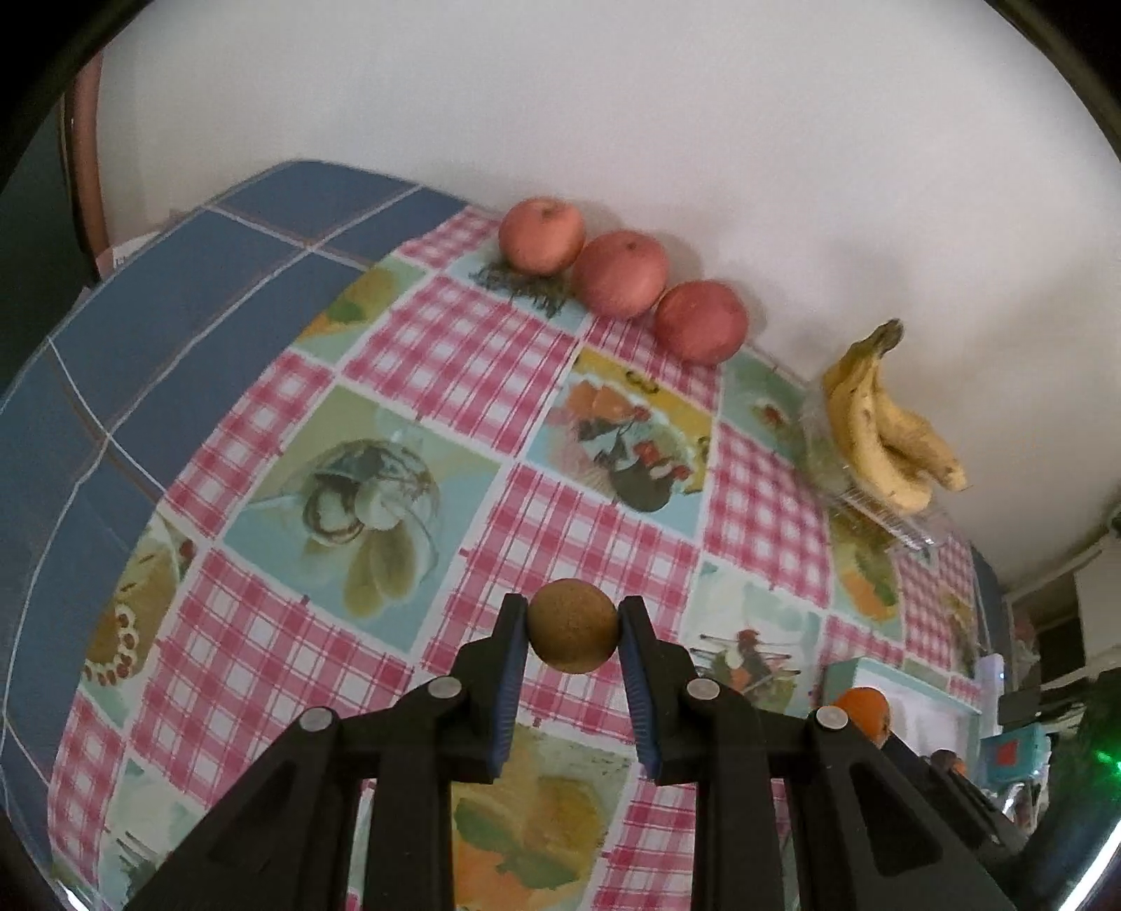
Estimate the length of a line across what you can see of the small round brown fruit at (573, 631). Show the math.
Physical span ≈ 2.6 cm
Endpoints: (573, 579), (573, 673)
Span in the image = 673 - 579 = 94 px
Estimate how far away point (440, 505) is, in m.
0.216
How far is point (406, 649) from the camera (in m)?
0.179
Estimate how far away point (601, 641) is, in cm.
10.7
